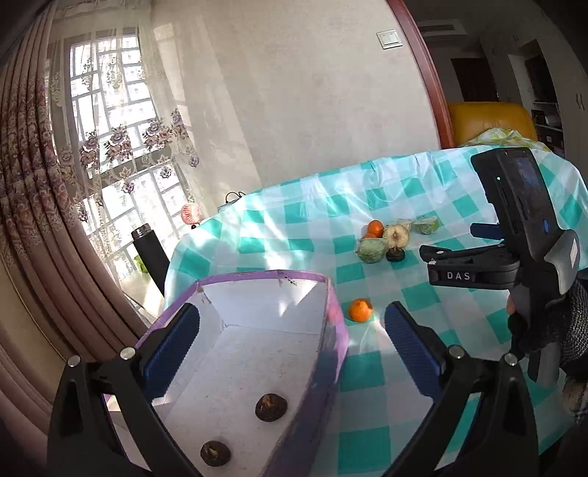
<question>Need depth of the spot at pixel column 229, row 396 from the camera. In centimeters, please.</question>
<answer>26.8 cm</answer>
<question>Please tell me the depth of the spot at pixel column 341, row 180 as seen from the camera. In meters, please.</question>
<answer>0.571 m</answer>
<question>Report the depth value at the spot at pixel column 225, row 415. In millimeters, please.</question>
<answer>239 mm</answer>
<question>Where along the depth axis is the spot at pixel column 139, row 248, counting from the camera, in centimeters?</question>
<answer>45.2 cm</answer>
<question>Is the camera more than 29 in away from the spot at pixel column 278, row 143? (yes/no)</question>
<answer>yes</answer>
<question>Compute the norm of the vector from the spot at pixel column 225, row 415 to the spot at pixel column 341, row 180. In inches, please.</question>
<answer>22.4 in</answer>
